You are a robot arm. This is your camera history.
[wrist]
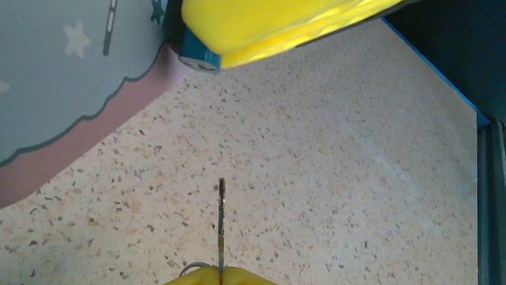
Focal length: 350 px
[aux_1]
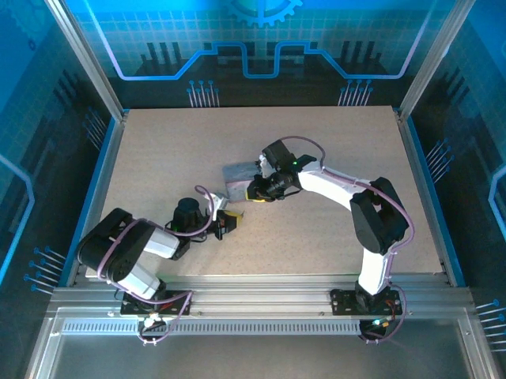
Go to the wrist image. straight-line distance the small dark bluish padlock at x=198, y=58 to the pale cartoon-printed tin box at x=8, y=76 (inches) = 1.7
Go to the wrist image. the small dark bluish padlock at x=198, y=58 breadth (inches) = 0.4
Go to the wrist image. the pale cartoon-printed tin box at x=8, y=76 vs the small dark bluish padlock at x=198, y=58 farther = small dark bluish padlock
